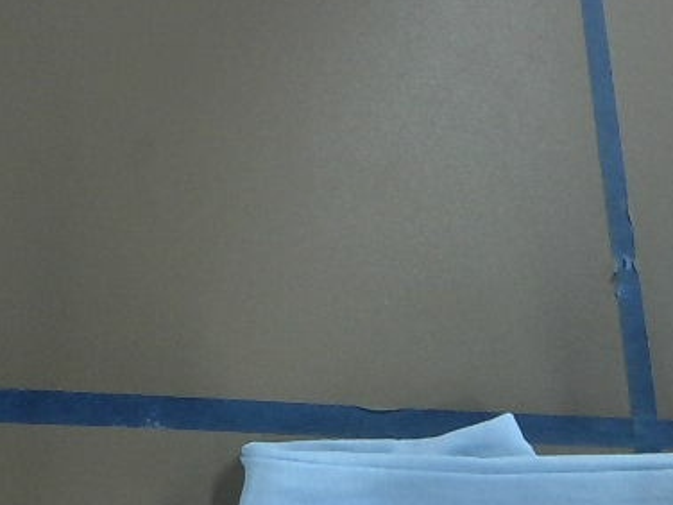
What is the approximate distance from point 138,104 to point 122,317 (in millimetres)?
75

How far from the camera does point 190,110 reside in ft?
0.935

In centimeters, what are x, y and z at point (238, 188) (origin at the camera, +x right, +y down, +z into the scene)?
(-3.3, -2.2, 28.1)

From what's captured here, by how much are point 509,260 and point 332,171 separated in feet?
0.229

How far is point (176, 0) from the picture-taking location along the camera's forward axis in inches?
11.69

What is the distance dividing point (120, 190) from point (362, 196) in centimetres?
8.3

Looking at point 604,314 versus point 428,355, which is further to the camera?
point 604,314

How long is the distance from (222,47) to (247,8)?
0.77 inches

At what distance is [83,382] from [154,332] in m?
0.026

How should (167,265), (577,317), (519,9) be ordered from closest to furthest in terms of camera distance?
(167,265), (577,317), (519,9)

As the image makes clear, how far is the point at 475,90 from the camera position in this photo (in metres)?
0.316

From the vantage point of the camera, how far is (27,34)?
0.279 m

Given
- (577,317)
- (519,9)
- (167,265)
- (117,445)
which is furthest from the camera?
(519,9)

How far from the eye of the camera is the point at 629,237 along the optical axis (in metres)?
0.313

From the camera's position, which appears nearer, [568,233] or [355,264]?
[355,264]

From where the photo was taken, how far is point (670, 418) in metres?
0.295

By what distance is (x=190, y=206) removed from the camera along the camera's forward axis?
0.901 ft

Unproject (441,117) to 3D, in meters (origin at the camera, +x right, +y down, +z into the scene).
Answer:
(0.038, -0.050, 0.308)

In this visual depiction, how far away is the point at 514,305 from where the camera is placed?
0.962 feet

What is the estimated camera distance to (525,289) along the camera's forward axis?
0.296m

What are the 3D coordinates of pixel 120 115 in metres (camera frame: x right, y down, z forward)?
(-0.073, -0.046, 0.278)

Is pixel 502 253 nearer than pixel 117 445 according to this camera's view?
No

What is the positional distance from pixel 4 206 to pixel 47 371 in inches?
2.17
